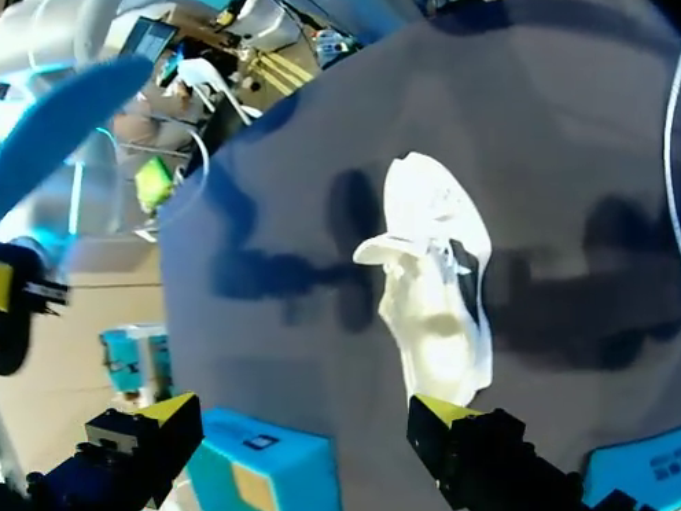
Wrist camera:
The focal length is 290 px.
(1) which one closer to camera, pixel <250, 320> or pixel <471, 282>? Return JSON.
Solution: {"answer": "pixel <471, 282>"}
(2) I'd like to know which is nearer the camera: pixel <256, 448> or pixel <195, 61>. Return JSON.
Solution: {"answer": "pixel <256, 448>"}
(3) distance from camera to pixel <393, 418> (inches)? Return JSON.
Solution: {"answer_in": 14.1}
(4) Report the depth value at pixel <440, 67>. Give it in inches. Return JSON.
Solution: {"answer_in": 13.4}
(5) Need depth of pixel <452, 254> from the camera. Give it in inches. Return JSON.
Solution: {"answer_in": 10.4}
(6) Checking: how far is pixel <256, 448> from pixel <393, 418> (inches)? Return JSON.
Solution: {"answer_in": 9.3}
